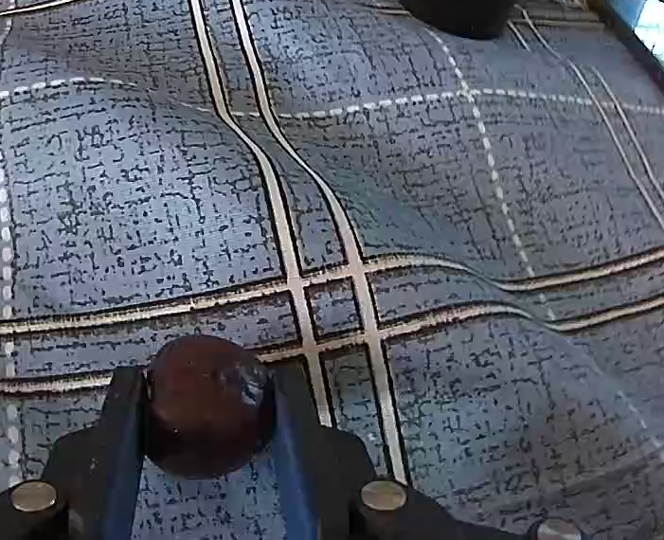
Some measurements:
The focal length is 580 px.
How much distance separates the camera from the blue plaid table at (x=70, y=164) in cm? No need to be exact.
Around 14 cm.
